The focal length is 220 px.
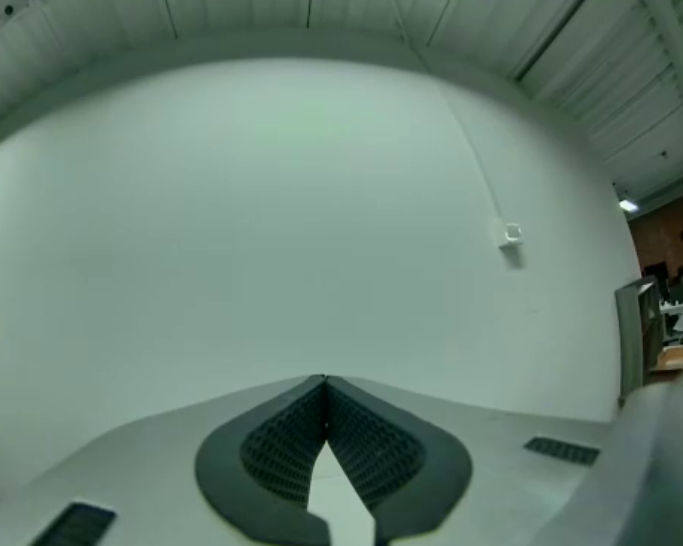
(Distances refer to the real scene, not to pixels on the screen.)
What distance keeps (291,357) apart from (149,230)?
1.593 ft

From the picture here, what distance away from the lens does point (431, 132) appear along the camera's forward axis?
72.3 centimetres

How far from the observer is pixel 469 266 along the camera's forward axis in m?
0.613

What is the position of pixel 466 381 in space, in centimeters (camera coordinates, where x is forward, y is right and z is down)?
(53.1, 33.2, 28.7)

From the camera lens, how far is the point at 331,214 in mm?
566

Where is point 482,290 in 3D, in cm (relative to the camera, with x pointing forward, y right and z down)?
(60.5, 41.2, 5.2)

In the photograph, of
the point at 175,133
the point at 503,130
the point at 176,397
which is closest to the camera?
the point at 176,397

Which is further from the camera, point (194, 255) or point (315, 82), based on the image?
point (315, 82)

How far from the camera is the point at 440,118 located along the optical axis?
757 millimetres

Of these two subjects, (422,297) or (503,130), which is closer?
(422,297)

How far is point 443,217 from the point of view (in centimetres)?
63.5

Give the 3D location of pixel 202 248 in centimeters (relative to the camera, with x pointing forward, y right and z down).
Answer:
(48.3, -33.5, -5.8)

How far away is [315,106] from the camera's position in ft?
2.132

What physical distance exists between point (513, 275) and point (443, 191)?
357 millimetres

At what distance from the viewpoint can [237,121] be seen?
0.584m

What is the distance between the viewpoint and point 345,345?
49.8 cm

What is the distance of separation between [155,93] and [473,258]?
1280 millimetres

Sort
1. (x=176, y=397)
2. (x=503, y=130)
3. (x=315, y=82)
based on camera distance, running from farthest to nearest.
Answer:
(x=503, y=130) → (x=315, y=82) → (x=176, y=397)

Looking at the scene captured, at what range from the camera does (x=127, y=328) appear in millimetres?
402

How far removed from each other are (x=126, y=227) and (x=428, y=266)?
0.829 meters

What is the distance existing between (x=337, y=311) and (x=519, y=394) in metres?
0.632

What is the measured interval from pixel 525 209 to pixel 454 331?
0.612 m

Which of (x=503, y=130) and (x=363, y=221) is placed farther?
(x=503, y=130)
